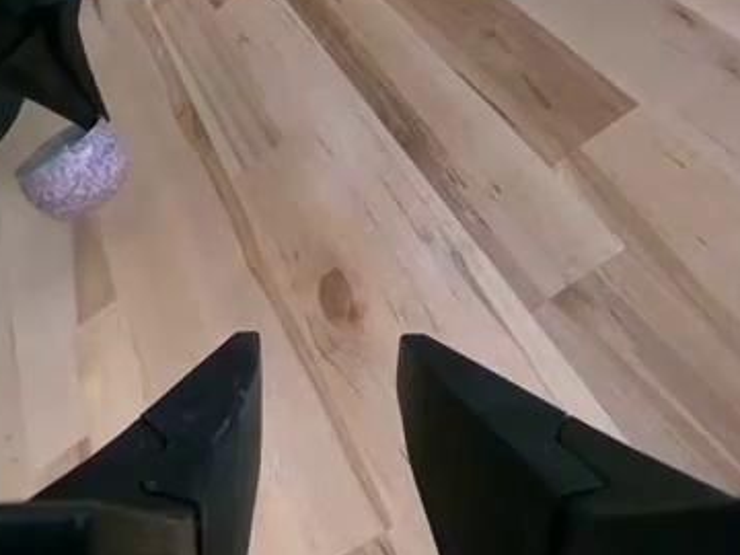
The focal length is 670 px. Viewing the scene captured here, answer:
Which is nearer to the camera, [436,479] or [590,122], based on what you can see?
[436,479]

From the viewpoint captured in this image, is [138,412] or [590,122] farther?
[138,412]

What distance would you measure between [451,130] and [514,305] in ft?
0.320

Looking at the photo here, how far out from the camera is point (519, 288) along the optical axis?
28.2cm

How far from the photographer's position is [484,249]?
0.295m

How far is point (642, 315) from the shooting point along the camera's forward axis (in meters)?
0.259

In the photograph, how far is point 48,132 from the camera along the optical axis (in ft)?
1.621

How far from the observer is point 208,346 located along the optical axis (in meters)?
0.337

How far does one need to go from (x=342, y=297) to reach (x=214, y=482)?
9.95 inches

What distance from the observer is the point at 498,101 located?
324mm

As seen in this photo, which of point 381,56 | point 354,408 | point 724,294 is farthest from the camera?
point 381,56

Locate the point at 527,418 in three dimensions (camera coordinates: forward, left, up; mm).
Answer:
(78, -17, -16)

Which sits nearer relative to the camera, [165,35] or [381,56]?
[381,56]

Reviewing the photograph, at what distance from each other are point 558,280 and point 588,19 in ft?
0.436

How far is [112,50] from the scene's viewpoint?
0.501 m

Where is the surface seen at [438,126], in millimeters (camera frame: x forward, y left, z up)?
(333, -33, 75)

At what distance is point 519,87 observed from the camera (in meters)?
0.323

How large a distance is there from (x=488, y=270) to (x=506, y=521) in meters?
0.223

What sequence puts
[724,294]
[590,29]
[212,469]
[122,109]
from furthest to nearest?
[122,109]
[590,29]
[724,294]
[212,469]

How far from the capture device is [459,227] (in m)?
0.306

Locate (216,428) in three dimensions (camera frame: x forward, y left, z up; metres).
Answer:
(0.071, 0.016, -0.016)

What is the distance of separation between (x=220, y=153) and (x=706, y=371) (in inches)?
10.80
